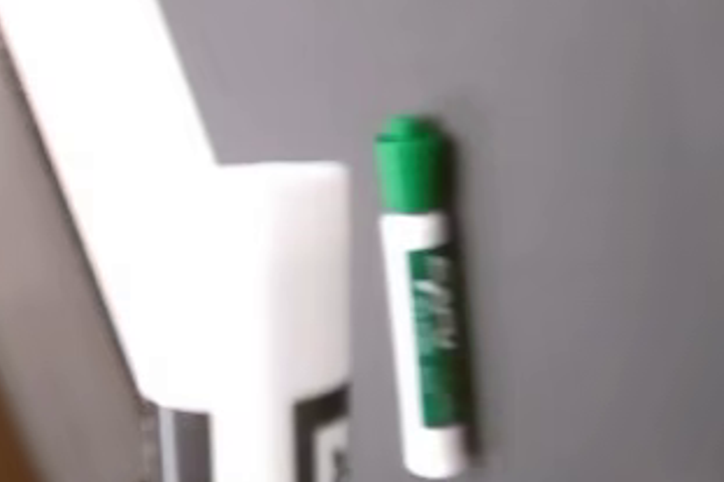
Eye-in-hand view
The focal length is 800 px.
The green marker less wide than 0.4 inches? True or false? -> False.
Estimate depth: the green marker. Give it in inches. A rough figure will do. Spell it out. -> Nine inches.
